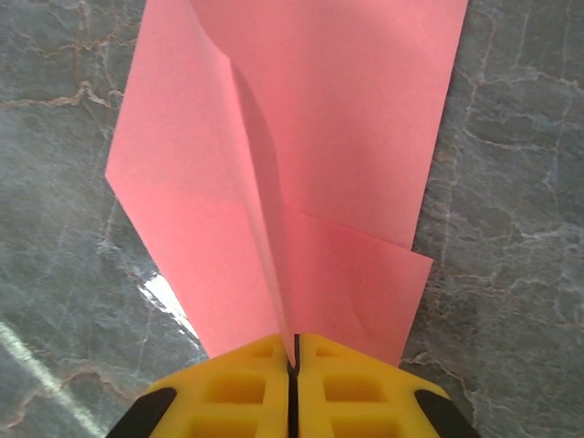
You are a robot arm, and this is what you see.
Query: Depth of the surface at x=342, y=234 from the viewer? Write numbers in words.
Result: Ten centimetres
Query: Tell me if the surface at x=464, y=248 is farther away than the surface at x=143, y=290.
Result: No
Query: what is distance of the surface at x=67, y=215 to the camera
Write numbers in words.
Result: Twelve centimetres
Query: Depth of the surface at x=207, y=252 from the viewer? Write numbers in words.
Result: Eleven centimetres
Query: How far does the camera sit from the surface at x=228, y=304? Write numbers in words.
Result: Eleven centimetres
Query: How much is the distance from the surface at x=464, y=248 to the surface at x=143, y=290? Write numbers in words.
Result: Ten centimetres
Query: Please compute the straight-line distance between the surface at x=228, y=304 and the surface at x=342, y=234. Write numbers in words.
Result: Four centimetres
Query: Checking: how far is the surface at x=207, y=252 from the surface at x=461, y=383? Write numbers in words.
Result: Eight centimetres
